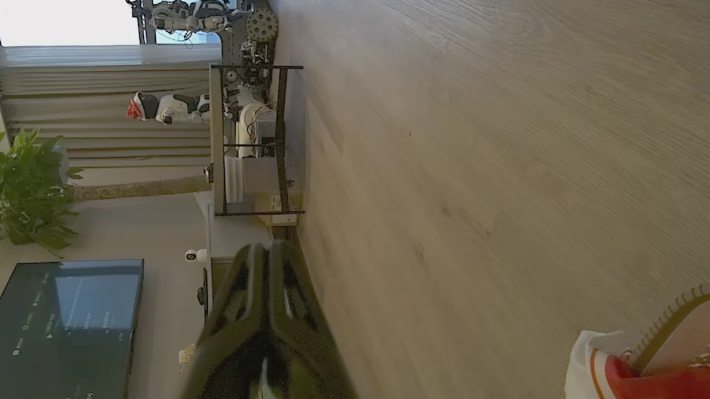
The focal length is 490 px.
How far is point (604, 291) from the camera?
68.8 cm

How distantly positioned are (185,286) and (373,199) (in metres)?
1.755

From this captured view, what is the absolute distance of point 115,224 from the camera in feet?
10.615

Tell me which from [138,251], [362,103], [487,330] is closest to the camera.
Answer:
[487,330]

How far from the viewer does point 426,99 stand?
1.128 meters

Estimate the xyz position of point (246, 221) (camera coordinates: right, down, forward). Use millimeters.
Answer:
(-558, 117, 2503)

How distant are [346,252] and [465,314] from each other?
2.703 ft

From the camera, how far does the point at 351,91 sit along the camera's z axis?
165.6 centimetres

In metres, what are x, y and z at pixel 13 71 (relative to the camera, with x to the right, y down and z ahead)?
(-2.559, -0.964, 3.294)

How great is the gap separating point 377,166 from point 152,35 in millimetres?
2860

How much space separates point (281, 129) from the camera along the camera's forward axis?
2.553 meters

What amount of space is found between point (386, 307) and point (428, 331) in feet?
0.899

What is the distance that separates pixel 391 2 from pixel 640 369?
1062 mm

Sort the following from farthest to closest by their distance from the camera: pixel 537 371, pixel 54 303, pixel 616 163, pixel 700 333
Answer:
pixel 54 303 → pixel 537 371 → pixel 616 163 → pixel 700 333

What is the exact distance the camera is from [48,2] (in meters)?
3.276

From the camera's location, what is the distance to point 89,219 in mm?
3263

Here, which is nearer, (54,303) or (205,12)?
(54,303)

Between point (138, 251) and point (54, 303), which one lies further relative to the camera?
point (138, 251)

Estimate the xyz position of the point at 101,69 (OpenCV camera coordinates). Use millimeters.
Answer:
(-1872, -966, 3375)

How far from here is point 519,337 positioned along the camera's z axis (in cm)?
87.3

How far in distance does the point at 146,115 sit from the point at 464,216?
9.478ft

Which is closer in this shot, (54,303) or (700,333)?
(700,333)

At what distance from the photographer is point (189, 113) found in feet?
10.685
